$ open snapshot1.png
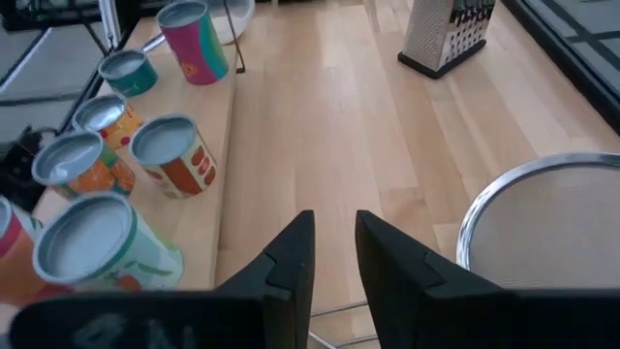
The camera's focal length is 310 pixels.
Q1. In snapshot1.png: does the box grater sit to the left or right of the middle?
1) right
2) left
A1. 1

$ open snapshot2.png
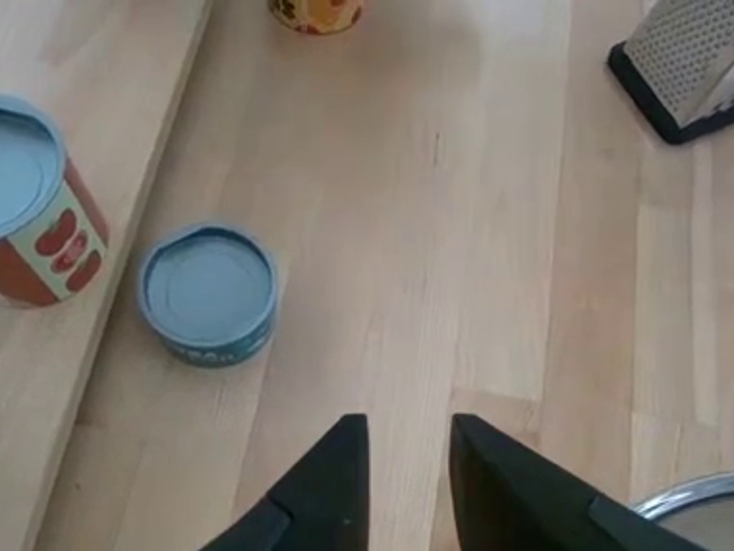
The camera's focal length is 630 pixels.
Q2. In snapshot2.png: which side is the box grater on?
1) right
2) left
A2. 1

